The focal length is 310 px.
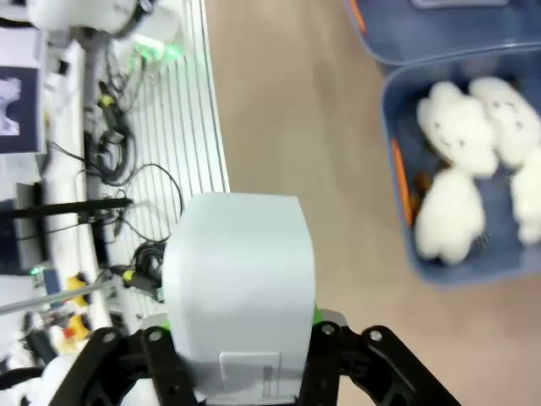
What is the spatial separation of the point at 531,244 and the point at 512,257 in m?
0.045

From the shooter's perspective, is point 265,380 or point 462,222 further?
point 462,222

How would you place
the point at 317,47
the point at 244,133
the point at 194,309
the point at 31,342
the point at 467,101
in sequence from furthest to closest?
the point at 31,342, the point at 244,133, the point at 317,47, the point at 467,101, the point at 194,309

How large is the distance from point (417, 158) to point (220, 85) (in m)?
0.306

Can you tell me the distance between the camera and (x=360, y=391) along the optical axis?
37.7 centimetres

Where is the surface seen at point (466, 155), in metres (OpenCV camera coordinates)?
(0.190, -0.052, 0.254)

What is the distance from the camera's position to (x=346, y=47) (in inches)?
14.18

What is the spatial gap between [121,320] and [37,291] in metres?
0.637

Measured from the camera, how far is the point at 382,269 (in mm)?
358

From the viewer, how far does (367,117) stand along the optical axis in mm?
356

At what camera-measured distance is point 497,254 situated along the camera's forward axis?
27.1 cm

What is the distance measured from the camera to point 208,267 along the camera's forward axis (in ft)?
0.273

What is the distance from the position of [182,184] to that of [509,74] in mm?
648

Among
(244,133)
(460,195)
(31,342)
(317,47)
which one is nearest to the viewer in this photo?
(460,195)

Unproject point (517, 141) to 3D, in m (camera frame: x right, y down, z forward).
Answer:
(0.250, -0.068, 0.233)

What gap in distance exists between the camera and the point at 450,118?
25.4cm

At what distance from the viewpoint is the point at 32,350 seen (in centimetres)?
126.2

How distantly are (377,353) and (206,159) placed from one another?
0.604 m

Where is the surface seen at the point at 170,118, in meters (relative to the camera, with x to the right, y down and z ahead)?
(-0.242, -0.216, 0.692)

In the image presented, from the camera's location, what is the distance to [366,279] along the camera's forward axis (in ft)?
1.208

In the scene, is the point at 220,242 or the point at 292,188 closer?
the point at 220,242

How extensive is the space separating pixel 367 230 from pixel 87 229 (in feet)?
2.589
